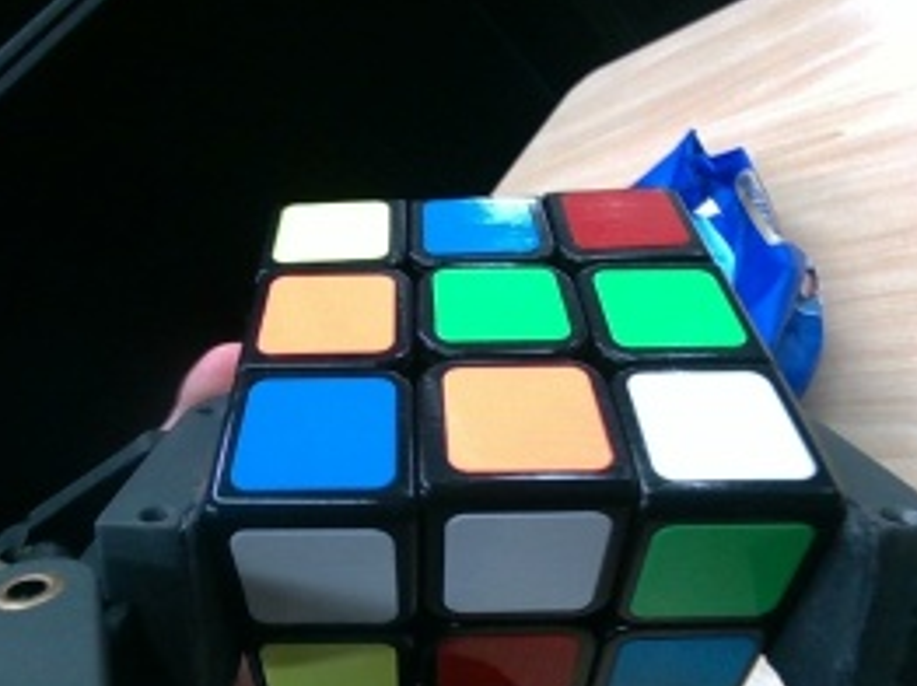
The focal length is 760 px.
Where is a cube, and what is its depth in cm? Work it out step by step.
Pixel: (509, 449)
Opposite edges: (217, 446), (841, 497)
Span in the image = sqrt((841 - 217)**2 + (497 - 446)**2) = 626 px
Real span ~ 5.7 cm
Distance = focal length * real span / span in the image = 760 * 5.7 / 626 = 6.9 cm
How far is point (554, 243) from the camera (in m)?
0.091
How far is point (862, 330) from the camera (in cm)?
24.4
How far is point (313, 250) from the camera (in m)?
0.092
